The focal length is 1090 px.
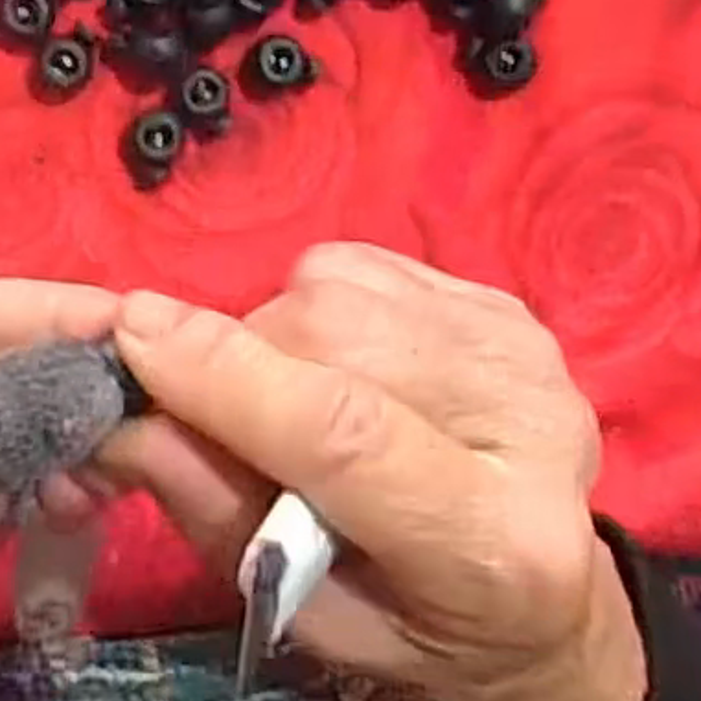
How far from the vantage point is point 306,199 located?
0.301 metres

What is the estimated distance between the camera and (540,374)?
0.665 ft

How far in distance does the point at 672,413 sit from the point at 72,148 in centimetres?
18.3

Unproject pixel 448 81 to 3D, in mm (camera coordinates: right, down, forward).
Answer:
(28, -76, 306)

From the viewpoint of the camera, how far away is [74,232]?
28.5 centimetres

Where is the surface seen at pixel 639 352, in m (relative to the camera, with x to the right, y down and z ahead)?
(0.080, -0.001, 0.319)

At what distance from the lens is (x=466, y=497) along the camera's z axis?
0.591ft

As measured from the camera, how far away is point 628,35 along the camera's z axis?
1.010ft

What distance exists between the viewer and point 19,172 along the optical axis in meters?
0.280

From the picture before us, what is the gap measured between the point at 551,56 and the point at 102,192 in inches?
5.20

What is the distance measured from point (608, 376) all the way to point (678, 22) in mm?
102

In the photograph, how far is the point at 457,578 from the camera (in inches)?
7.10

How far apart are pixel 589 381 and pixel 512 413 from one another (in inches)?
5.07

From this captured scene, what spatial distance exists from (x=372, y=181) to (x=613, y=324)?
7.9cm

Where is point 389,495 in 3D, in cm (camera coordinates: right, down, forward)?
(0.6, 2.2, 17.5)

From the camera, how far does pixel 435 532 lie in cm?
17.8

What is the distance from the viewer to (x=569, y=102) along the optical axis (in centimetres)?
30.9
